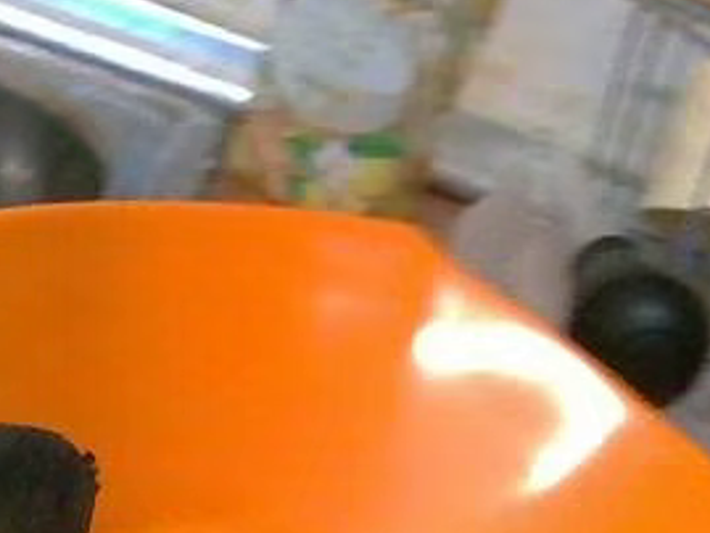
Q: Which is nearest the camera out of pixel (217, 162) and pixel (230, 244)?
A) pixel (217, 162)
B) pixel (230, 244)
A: B) pixel (230, 244)
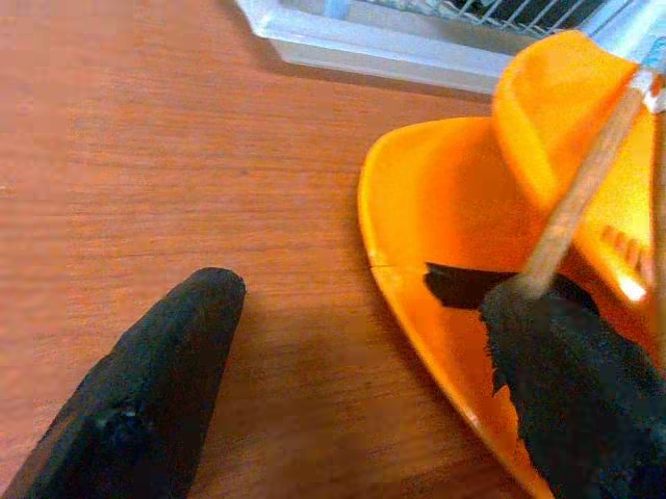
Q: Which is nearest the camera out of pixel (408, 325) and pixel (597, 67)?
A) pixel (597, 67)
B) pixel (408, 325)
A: B) pixel (408, 325)
